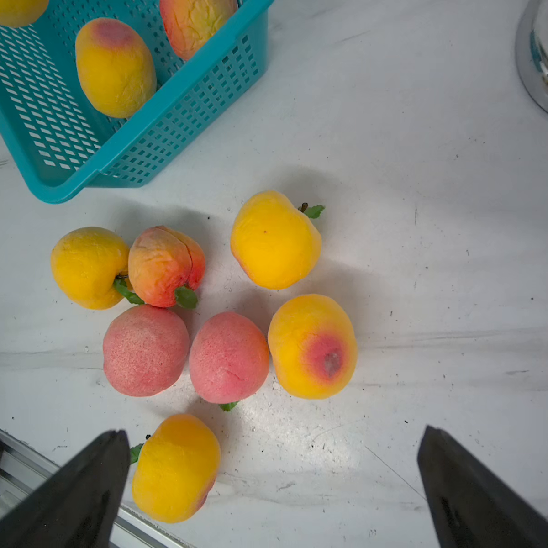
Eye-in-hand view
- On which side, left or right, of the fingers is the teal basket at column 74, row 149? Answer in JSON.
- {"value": "left"}
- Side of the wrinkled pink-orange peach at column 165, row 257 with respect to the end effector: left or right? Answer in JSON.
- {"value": "left"}
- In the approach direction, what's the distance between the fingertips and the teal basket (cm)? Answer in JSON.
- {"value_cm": 27.0}
